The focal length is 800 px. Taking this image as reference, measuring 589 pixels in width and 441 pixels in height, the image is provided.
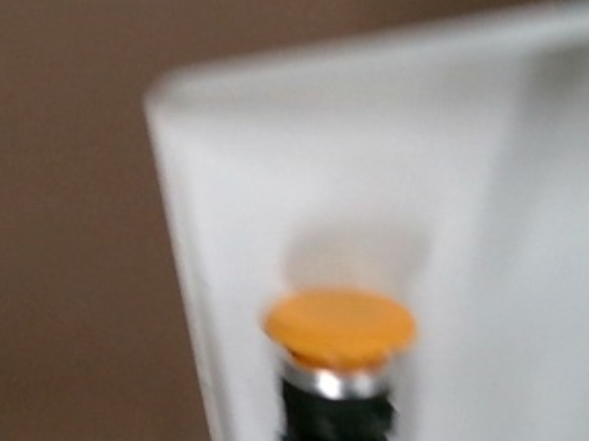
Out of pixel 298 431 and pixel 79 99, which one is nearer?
pixel 298 431

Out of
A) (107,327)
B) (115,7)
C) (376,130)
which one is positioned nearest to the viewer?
(376,130)

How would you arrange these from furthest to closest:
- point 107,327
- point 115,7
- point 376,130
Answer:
point 107,327, point 115,7, point 376,130

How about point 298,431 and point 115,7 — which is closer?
point 298,431

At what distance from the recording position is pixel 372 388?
9.79 inches

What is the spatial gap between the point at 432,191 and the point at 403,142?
17 mm

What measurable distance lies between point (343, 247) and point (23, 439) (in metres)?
0.30

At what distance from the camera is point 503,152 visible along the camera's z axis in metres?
0.24

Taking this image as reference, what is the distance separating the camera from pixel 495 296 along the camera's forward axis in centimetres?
24.6

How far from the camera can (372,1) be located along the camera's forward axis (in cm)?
41.0

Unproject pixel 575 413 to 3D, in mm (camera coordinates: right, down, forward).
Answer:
(89, 62, 254)

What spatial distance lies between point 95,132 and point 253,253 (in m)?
0.20

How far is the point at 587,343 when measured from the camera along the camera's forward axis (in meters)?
0.25

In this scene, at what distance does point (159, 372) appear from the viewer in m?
0.45

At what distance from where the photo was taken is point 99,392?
0.45 m

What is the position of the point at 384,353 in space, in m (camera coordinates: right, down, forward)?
(0.028, 0.042, 0.246)

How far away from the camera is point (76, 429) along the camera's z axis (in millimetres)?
454

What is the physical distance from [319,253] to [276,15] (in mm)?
200

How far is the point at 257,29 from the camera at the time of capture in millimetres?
410

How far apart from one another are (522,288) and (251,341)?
0.280 ft

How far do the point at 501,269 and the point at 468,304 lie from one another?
0.01 m

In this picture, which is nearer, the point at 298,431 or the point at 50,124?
the point at 298,431

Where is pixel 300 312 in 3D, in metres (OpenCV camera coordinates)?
(0.002, 0.029, 0.246)
